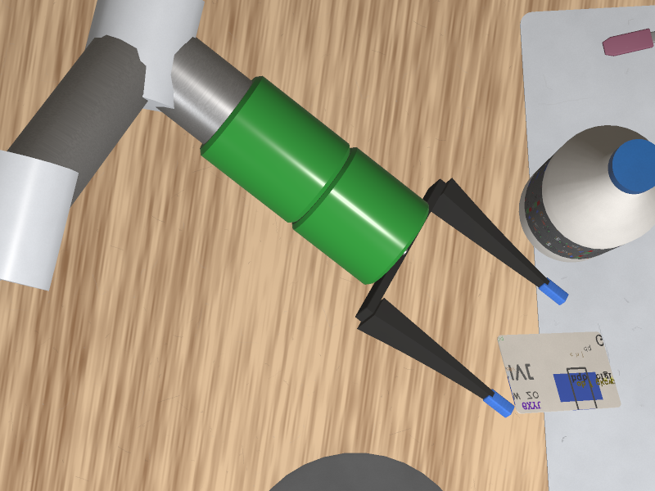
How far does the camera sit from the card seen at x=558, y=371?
1.24 metres
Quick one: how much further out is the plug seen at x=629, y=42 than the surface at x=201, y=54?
0.20 metres
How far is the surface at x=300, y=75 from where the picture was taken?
1.39 metres
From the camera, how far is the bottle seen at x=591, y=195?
1.15 metres
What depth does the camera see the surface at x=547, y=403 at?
1.23 metres
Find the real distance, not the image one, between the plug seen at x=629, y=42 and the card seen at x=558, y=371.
0.28 metres
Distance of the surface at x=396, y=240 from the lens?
1.19 metres
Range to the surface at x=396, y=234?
1.19 metres
